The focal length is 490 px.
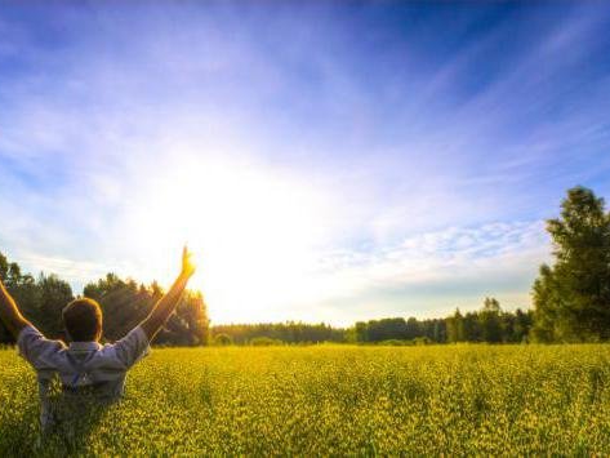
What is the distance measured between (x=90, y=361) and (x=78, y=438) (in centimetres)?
55

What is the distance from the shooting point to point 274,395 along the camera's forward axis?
4621 millimetres

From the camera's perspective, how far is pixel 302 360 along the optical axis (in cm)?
1104

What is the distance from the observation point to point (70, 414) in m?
3.16

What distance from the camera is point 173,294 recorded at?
330 centimetres

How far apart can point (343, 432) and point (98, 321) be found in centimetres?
186

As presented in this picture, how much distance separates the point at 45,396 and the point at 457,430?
2866mm

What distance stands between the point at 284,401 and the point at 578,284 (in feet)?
121

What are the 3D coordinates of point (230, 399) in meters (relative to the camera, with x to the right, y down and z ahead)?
(-0.69, 1.54, 4.38)

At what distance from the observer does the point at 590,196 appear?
38899 millimetres

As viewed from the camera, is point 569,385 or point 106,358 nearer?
point 106,358

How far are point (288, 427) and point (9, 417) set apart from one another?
227cm

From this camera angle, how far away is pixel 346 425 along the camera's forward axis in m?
3.41

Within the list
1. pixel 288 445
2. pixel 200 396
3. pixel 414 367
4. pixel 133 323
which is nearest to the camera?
pixel 288 445

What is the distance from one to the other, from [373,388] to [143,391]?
115 inches

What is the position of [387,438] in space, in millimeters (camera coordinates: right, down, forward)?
(500, 1299, 3117)

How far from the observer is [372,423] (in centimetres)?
343

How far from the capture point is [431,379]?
6.91 metres

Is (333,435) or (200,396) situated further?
(200,396)

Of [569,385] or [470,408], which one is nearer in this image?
[470,408]

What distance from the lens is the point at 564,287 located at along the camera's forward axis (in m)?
37.0

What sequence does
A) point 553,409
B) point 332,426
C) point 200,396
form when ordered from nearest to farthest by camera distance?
point 332,426
point 553,409
point 200,396

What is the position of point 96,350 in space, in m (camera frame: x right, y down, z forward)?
(-1.48, 0.86, 3.30)
